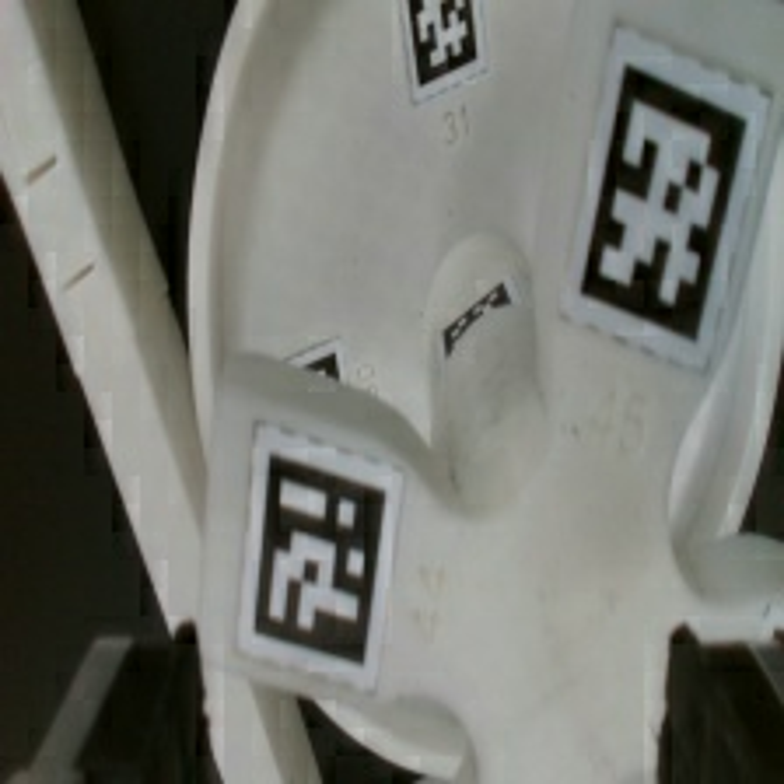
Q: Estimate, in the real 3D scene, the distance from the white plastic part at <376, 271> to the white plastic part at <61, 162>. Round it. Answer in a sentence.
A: I'd say 4 inches.
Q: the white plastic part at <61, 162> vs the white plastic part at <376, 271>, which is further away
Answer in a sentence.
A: That's the white plastic part at <376, 271>.
